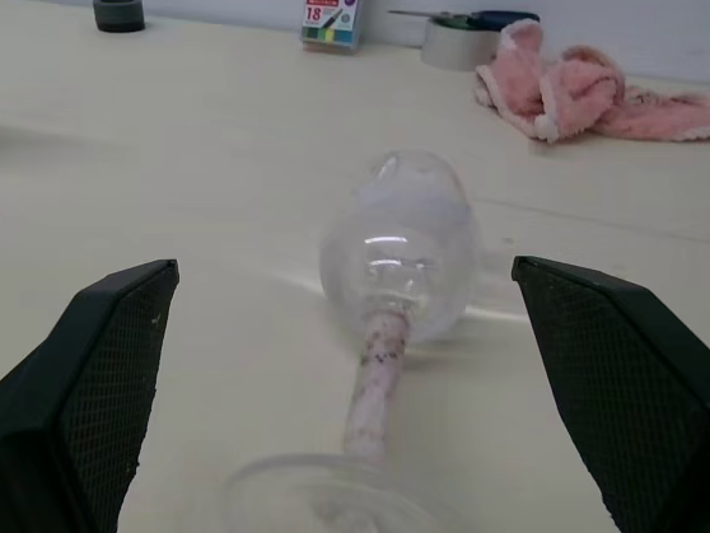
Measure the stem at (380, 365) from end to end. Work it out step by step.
Actual size ≈ 5.5 cm
Edges: (362, 455), (391, 313)
Apparent size = √((391 - 362)² + (455 - 313)²) = 145 px
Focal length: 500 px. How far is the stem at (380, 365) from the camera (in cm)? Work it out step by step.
Depth = focal length × actual size / apparent size = 500 × 5.5 / 145 = 19.0 cm
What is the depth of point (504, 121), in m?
0.49
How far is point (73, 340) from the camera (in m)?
0.07
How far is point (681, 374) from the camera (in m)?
0.06
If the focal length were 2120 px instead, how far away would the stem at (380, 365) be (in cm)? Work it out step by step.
Depth = focal length × actual size / apparent size = 2120 × 5.5 / 145 = 80.4 cm
